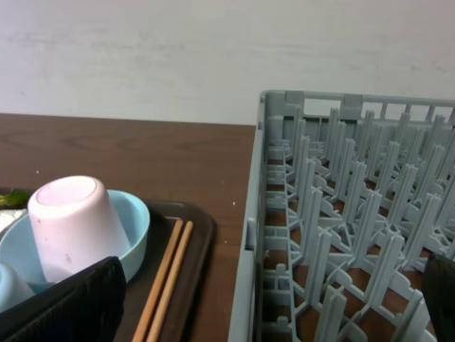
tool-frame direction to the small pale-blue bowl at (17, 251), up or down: down
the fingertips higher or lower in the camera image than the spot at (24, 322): higher
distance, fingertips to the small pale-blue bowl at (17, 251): 0.281 metres
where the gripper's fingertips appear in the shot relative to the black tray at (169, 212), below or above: below
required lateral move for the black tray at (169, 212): left
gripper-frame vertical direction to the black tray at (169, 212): down
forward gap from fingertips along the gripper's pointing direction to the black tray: 0.241 metres
